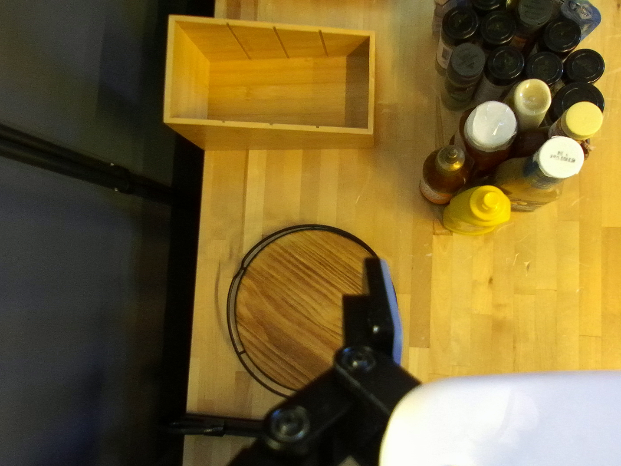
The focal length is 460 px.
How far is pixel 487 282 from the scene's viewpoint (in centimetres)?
63.0

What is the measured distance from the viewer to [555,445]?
0.217 feet

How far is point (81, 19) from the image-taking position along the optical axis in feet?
2.26

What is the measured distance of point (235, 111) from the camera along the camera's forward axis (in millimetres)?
714

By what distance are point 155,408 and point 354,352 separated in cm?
87.7

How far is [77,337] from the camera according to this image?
2.227 ft

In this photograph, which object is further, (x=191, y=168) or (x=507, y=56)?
(x=191, y=168)

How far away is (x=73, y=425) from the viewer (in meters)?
0.67

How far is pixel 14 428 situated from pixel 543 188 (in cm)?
68.4

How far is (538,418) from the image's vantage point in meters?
0.07

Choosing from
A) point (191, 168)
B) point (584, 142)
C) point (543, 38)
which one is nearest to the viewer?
point (584, 142)

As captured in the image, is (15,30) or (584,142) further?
(15,30)

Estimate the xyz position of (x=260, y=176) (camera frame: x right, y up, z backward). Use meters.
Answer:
(-0.077, 0.086, -0.707)

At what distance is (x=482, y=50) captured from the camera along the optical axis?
575 millimetres

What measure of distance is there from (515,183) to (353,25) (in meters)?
0.37

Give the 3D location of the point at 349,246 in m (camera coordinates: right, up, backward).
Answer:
(0.056, -0.019, -0.647)

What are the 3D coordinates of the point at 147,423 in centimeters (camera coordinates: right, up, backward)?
(-30.0, -35.2, -84.6)

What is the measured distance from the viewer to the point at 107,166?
74.8 centimetres

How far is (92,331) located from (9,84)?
0.36m

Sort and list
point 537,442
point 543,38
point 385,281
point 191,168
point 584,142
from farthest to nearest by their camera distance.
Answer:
point 191,168
point 543,38
point 584,142
point 385,281
point 537,442

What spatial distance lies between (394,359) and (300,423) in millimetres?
30

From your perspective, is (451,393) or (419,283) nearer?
(451,393)

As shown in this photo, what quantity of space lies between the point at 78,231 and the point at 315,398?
2.231 feet
